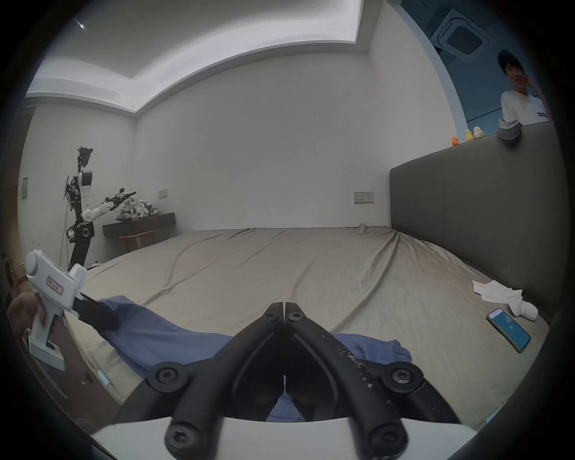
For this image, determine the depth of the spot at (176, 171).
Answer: 1.59 m
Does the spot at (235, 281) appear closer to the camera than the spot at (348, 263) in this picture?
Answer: Yep
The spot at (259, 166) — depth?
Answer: 1.44 m
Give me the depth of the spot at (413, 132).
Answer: 1.12 m
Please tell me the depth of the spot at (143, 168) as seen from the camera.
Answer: 1.67 m
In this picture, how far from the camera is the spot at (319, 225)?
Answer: 1.45 m
